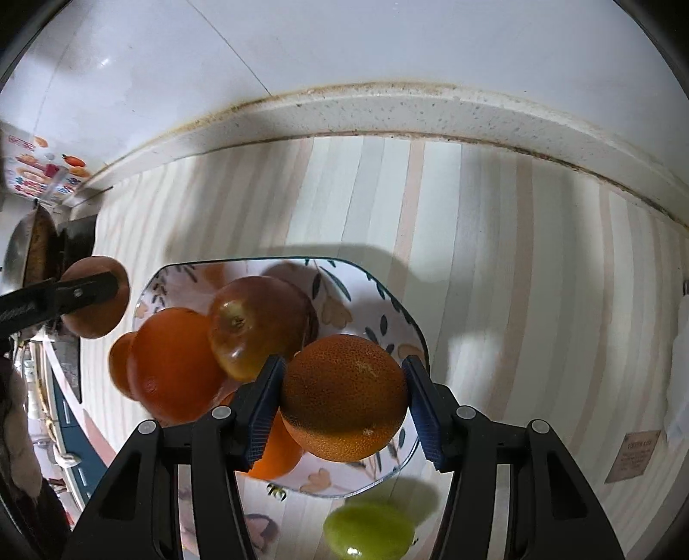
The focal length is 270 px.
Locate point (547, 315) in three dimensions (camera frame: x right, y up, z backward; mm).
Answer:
(135, -15, -137)

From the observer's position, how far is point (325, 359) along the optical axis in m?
0.094

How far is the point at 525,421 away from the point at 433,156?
0.656 ft

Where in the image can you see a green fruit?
(368,532)

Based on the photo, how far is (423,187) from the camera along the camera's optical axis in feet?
0.565

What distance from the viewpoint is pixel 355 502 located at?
0.510 feet

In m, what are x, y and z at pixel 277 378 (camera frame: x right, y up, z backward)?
(-0.026, -0.034, -0.100)

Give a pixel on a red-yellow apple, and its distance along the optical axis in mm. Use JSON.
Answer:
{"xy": [259, 325], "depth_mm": 125}

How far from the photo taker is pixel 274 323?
12.8cm

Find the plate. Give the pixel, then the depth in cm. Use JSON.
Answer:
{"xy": [387, 302], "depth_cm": 14.3}

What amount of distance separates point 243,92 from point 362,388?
235 mm

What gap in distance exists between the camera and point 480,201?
0.159 meters

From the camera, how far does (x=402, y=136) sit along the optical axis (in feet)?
0.595

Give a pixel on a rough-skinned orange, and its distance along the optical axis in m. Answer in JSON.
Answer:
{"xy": [344, 396], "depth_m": 0.086}

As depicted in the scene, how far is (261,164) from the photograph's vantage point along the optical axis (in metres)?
0.218

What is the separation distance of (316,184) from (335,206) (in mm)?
28

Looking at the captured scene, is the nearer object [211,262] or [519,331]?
[519,331]

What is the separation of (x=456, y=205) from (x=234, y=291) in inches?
5.96

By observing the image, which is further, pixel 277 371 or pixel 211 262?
pixel 211 262

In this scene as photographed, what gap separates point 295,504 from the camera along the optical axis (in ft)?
0.552

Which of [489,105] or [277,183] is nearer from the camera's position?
[489,105]
